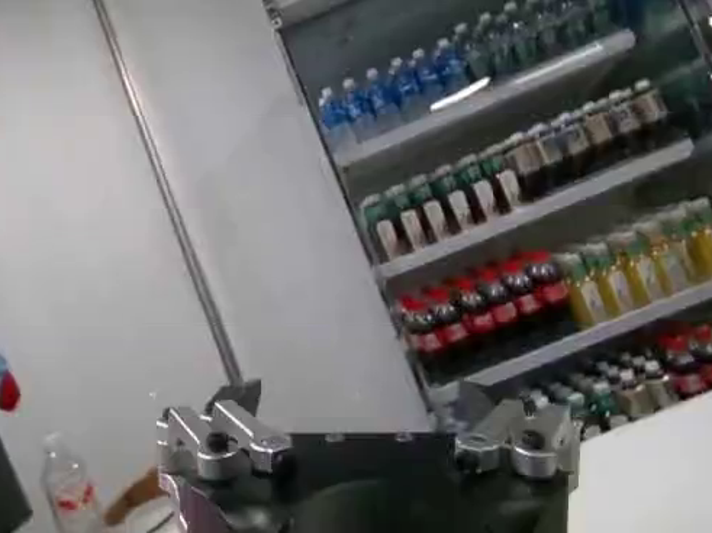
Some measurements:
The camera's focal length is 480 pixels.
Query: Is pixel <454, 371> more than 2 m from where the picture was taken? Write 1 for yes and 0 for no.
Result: 0
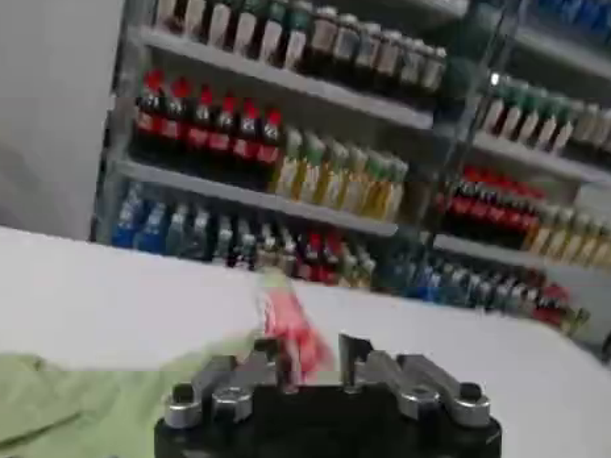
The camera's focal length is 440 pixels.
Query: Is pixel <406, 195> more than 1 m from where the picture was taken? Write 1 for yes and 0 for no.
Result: 1
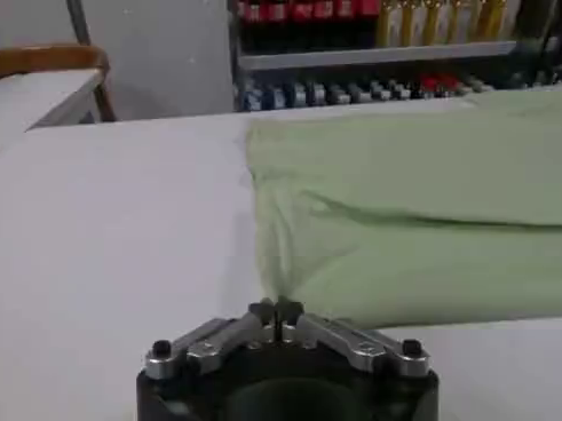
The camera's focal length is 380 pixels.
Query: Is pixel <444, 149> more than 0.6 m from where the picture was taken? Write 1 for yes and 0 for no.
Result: 0
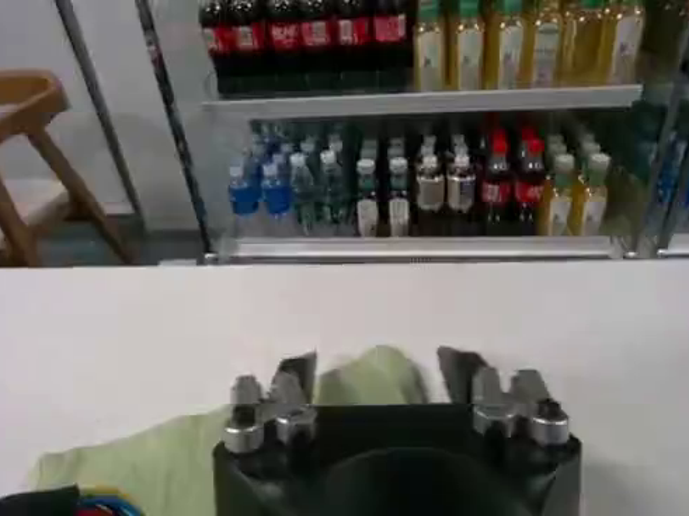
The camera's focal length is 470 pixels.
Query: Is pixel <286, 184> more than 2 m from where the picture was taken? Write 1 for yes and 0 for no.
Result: 0
